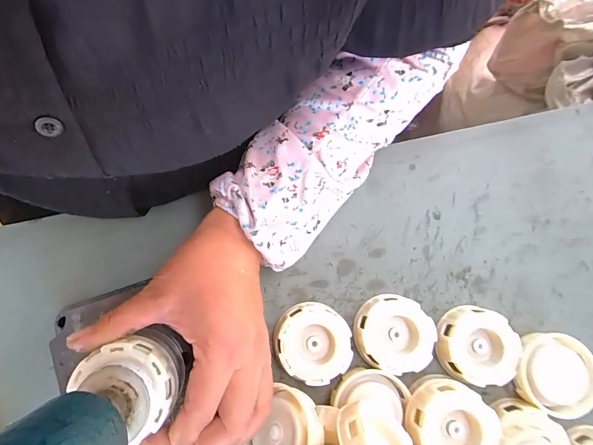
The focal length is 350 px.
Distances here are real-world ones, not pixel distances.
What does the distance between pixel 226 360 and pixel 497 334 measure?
0.235m

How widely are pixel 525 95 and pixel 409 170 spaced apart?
399mm

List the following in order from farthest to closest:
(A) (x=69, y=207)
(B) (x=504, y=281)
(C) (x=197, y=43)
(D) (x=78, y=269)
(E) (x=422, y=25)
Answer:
(B) (x=504, y=281) > (D) (x=78, y=269) > (A) (x=69, y=207) > (E) (x=422, y=25) > (C) (x=197, y=43)

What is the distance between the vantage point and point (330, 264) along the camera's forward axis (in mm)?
313

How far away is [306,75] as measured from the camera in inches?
7.91

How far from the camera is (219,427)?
0.694 feet

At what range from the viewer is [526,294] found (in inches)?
13.40

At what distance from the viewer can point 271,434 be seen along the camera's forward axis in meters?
0.251

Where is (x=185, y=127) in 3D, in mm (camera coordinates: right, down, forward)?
(-63, -53, 188)

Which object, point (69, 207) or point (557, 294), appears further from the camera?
point (557, 294)

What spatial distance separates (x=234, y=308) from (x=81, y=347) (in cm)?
9.7

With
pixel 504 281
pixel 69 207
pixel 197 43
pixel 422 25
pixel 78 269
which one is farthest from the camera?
pixel 504 281

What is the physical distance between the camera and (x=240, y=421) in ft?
0.704

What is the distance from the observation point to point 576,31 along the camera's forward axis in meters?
0.488

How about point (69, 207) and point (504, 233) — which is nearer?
point (69, 207)

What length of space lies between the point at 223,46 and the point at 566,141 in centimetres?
36.2

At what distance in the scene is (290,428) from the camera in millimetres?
246

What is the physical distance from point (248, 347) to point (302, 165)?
12.6 centimetres

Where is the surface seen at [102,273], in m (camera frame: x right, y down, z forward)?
(-0.172, 0.045, 0.289)

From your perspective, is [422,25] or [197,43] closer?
[197,43]

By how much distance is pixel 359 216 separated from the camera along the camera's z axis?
1.053 feet

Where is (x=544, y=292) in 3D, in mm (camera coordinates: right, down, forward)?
(225, 64, 345)

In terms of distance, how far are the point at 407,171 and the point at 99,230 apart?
0.947ft
